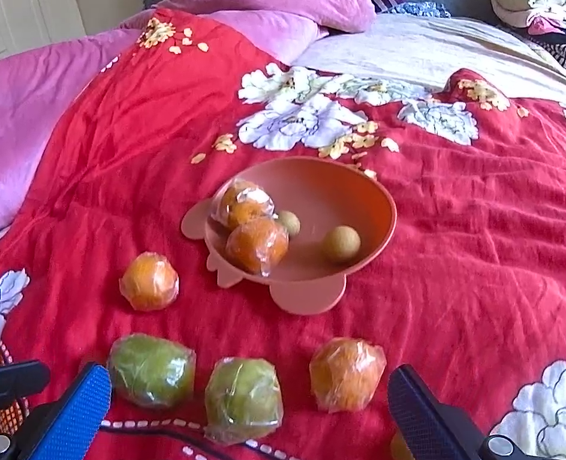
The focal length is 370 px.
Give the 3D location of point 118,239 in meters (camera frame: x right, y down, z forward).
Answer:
(-0.147, 0.006, 0.306)

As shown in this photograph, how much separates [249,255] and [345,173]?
0.115 meters

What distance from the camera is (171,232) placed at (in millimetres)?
299

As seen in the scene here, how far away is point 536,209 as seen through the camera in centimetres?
27.4

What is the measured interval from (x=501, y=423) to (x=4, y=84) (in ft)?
2.143

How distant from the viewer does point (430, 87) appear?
574 millimetres

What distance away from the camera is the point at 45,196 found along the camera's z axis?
1.266 feet

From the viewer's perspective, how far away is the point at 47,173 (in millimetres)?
379

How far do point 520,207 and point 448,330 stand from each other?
0.530 feet

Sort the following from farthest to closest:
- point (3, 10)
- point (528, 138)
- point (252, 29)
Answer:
1. point (3, 10)
2. point (252, 29)
3. point (528, 138)

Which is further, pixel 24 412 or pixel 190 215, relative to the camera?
pixel 190 215

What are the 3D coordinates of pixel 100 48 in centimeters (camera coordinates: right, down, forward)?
(-27.7, -29.6, 47.9)

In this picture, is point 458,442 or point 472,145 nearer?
point 458,442

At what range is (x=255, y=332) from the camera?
22.0cm

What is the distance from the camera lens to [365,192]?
29.1 cm

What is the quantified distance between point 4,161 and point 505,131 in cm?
61.9

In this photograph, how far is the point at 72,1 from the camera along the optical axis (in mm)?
2108
